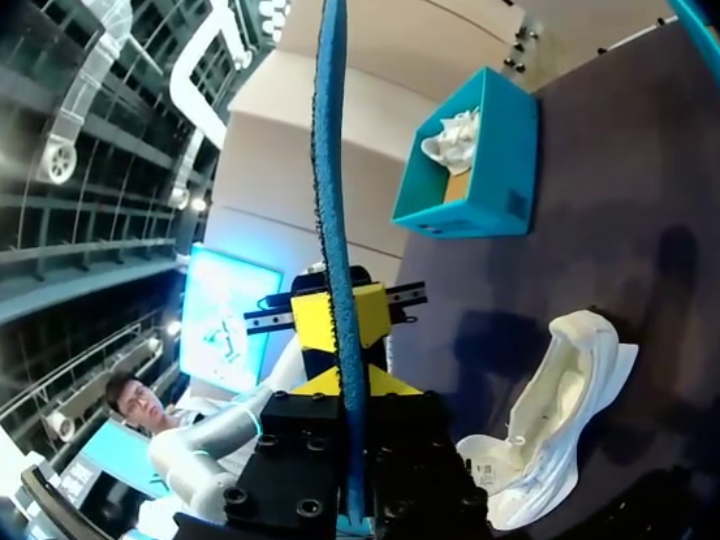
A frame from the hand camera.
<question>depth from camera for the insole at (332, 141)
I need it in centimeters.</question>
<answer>~7.6 cm</answer>
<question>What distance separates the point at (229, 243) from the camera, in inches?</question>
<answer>~74.1 in</answer>
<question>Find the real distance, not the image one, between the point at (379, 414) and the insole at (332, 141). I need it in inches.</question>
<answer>~3.3 in</answer>
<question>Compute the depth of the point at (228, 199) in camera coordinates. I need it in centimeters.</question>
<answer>~176.1 cm</answer>
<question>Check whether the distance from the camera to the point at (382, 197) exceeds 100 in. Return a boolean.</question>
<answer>false</answer>
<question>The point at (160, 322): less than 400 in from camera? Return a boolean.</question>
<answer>true</answer>
